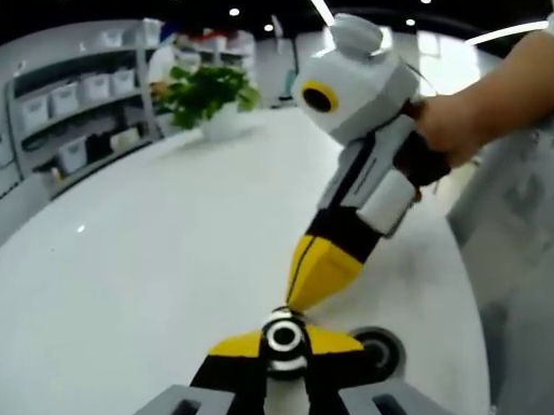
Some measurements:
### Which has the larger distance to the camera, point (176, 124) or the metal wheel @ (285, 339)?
point (176, 124)

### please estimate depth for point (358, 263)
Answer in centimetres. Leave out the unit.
12.4

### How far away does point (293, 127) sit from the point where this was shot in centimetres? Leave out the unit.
83.0

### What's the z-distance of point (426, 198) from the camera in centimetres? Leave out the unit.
27.1

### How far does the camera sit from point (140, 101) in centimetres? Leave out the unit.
230.6

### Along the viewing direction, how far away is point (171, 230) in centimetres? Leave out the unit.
27.1

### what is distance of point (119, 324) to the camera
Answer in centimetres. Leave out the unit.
14.3

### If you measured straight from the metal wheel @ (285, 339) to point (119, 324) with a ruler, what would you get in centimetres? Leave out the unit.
14.6

